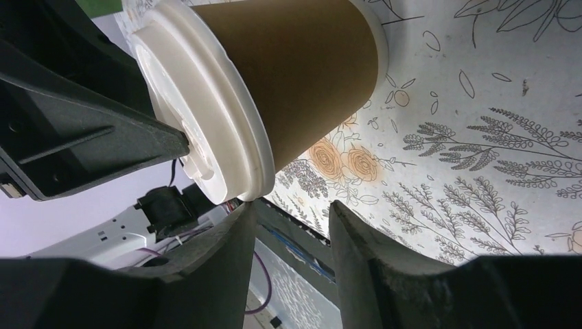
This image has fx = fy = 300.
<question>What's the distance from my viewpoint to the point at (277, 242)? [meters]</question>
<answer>About 0.457 m</answer>
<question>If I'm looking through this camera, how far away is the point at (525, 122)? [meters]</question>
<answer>About 0.118 m</answer>
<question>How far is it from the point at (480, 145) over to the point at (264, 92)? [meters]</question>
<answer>About 0.104 m</answer>
